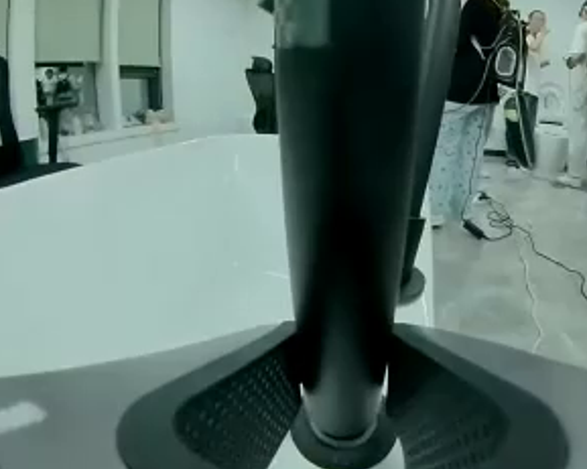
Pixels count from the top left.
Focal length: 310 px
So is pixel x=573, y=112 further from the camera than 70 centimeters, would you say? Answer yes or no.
Yes.

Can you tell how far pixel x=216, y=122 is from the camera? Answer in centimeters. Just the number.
422.4

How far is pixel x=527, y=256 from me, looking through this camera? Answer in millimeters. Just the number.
1199

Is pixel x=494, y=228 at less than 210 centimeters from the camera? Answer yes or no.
Yes.

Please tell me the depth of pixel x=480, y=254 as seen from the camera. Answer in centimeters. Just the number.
128.2

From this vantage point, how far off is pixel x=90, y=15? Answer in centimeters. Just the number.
250.3

